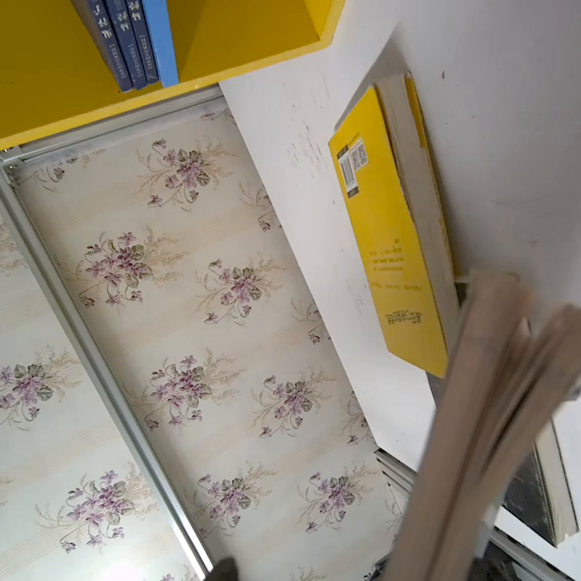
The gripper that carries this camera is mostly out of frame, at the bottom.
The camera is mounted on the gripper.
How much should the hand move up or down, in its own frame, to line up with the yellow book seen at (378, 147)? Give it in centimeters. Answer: It's 7.8 centimeters up.
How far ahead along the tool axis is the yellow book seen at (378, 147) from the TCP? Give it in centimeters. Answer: It's 26.6 centimeters.
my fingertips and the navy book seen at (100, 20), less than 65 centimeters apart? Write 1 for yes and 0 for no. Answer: 1
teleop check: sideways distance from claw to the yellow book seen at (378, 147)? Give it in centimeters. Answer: 2.6 centimeters right or so.
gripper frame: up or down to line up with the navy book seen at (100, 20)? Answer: Move up.
